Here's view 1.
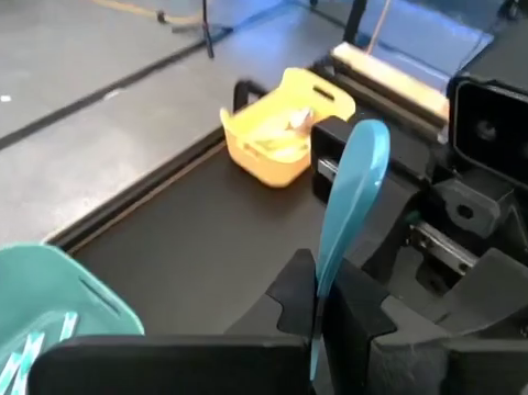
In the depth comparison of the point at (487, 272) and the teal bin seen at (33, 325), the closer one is the point at (487, 272).
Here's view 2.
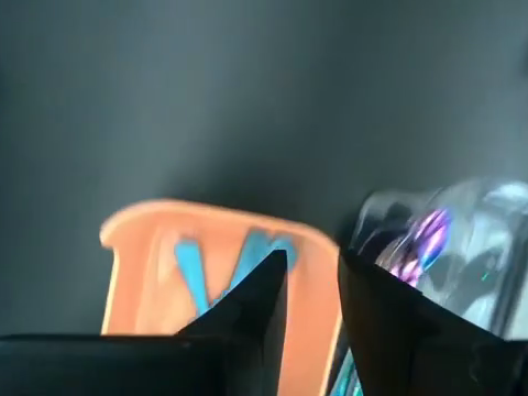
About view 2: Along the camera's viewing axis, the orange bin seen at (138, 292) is 267 mm out.
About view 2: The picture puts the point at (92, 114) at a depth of 259 mm.
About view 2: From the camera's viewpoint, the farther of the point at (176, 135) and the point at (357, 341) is the point at (176, 135).
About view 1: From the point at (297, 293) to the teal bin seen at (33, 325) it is 429 mm.
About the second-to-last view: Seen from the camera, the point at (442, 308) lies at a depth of 122 mm.
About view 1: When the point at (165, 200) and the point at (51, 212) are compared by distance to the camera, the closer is the point at (165, 200).
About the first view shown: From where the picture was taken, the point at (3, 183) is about 1481 mm away.
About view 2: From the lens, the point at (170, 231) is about 270 mm away.
